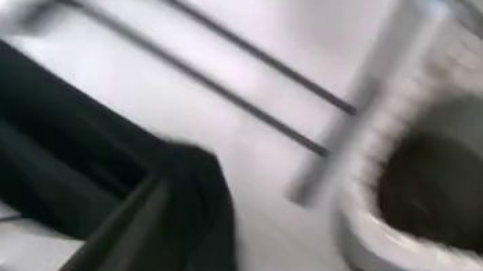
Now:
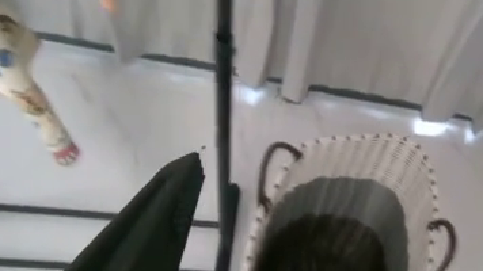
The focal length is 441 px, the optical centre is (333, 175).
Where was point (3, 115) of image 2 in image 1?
out of view
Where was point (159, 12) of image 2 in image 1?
out of view
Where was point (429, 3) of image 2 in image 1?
out of view
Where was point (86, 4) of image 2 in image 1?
out of view
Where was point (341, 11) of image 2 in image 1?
out of view
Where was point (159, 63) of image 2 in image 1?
out of view
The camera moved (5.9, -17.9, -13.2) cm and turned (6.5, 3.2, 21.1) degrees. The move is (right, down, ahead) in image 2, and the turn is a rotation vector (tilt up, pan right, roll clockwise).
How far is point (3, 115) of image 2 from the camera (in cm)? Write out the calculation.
Same point in image 1: out of view, so can't triangulate
Depth: about 121.2 cm
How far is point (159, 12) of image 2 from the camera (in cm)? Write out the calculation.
Same point in image 1: out of view, so can't triangulate
Depth: about 131.6 cm
